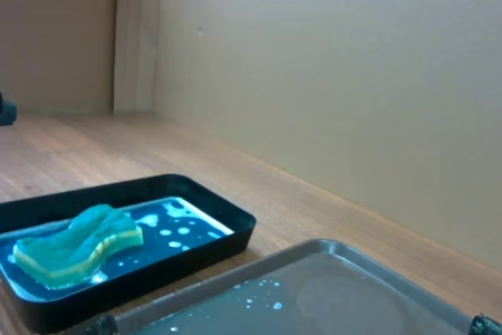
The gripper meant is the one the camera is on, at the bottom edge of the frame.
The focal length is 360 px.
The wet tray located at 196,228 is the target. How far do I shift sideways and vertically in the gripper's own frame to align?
5.3 inches left, 6.7 inches down
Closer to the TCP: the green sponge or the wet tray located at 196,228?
the green sponge
